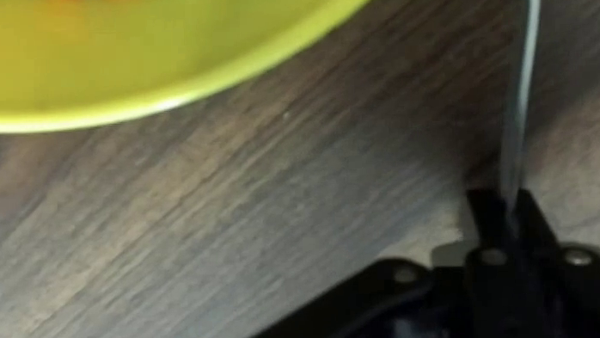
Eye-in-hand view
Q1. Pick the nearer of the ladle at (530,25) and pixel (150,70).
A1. Pixel (150,70).

